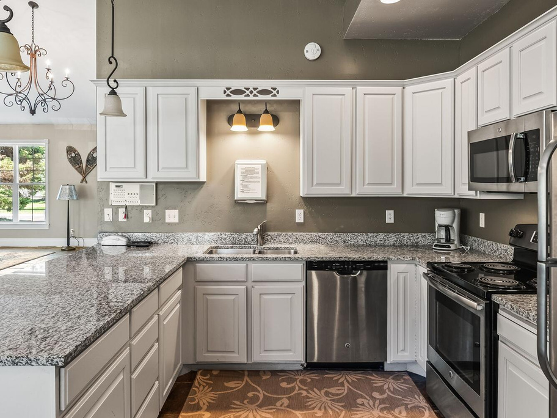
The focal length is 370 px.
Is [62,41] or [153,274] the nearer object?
[153,274]

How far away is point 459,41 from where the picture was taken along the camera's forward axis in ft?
11.0

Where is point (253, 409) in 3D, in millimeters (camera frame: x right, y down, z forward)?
(-162, 1282, 2379)

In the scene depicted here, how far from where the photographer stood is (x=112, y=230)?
11.2ft

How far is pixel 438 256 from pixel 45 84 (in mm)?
6911

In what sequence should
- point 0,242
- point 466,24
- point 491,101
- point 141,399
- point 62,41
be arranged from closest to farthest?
point 141,399
point 491,101
point 466,24
point 62,41
point 0,242

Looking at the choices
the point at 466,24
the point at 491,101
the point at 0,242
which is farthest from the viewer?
the point at 0,242

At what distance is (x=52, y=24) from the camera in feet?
15.1

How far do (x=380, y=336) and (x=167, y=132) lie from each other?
7.70 ft

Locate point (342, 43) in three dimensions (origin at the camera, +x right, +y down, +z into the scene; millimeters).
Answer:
(576, -1496, 3359)

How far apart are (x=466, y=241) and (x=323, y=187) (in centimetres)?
135

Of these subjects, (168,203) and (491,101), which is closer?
(491,101)

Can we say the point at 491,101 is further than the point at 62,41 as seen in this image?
No

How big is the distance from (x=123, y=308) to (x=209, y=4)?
9.50 feet

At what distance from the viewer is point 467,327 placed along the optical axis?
194 centimetres

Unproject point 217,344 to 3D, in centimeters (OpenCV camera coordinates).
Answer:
(-46, 103, 282)

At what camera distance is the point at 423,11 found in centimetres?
284

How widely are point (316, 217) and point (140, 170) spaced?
158cm

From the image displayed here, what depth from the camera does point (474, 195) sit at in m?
2.65

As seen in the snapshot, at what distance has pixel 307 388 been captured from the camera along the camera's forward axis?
2632 mm

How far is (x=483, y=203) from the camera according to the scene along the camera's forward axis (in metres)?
3.01

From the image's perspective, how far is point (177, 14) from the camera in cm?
335

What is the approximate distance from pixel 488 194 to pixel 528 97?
2.46ft
